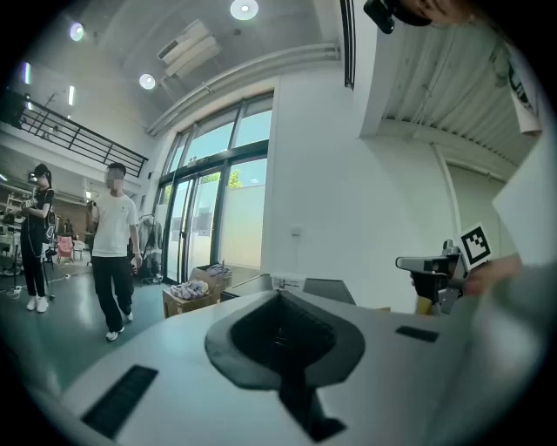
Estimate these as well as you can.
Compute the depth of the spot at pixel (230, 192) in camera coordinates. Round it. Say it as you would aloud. Seven feet
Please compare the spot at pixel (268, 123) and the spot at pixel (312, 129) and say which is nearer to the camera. The spot at pixel (312, 129)
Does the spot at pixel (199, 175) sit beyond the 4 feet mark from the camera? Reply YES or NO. YES
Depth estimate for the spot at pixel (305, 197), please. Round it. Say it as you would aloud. Four feet
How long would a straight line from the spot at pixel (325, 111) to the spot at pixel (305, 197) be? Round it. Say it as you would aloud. Four feet
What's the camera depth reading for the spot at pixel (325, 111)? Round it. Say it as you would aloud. Five feet
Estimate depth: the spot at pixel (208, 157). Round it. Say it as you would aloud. Seven feet
